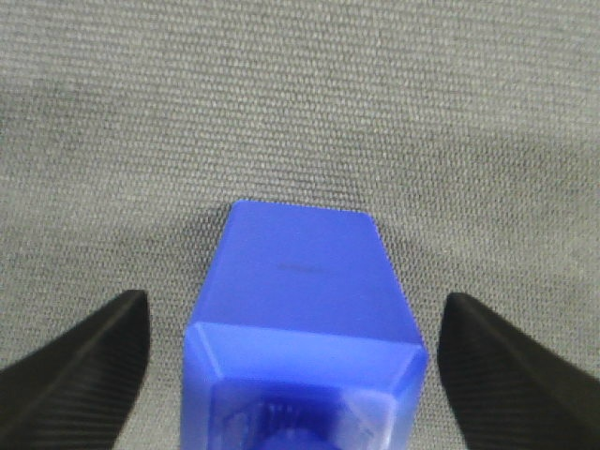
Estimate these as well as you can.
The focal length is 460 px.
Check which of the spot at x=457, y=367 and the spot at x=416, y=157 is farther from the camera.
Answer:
The spot at x=416, y=157.
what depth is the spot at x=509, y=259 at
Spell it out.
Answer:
One hundred fifty-three millimetres.
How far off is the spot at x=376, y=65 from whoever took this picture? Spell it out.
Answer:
One hundred thirty-four millimetres.
